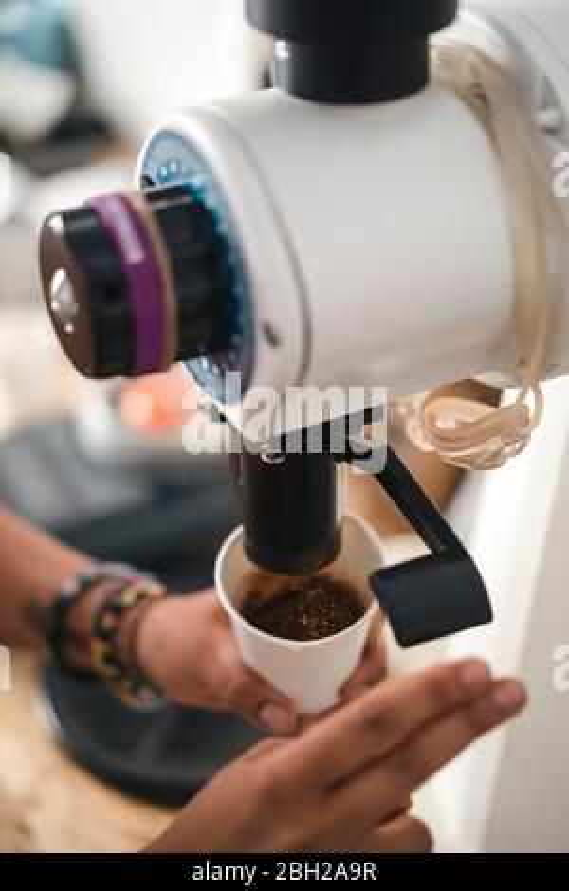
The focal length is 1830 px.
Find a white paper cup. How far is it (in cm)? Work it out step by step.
Location: (304, 656)
Edges: (285, 694), (346, 514)
Apparent span = √((346 - 285)² + (694 - 514)²) = 190 px
Real span ≈ 8.2 cm
Distance from the camera = focal length · real span / apparent span = 1830 · 8.2 / 190 = 79.0 cm
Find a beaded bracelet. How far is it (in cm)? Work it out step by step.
Location: (107, 651)
Edges: (122, 584), (124, 704)
Apparent span = √((124 - 122)² + (704 - 584)²) = 120 px
Real span ≈ 7.0 cm
Distance from the camera = focal length · real span / apparent span = 1830 · 7.0 / 120 = 106.8 cm
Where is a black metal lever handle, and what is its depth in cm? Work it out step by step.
Location: (431, 575)
Edges: (391, 450), (446, 636)
Apparent span = √((446 - 391)² + (636 - 450)²) = 194 px
Real span ≈ 7.2 cm
Distance from the camera = focal length · real span / apparent span = 1830 · 7.2 / 194 = 67.9 cm
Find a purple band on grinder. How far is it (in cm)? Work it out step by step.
Location: (135, 279)
Edges: (116, 196), (158, 370)
Apparent span = √((158 - 116)² + (370 - 196)²) = 179 px
Real span ≈ 6.2 cm
Distance from the camera = focal length · real span / apparent span = 1830 · 6.2 / 179 = 63.4 cm
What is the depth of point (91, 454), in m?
1.356
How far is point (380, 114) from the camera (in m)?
0.653
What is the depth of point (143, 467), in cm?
133.2
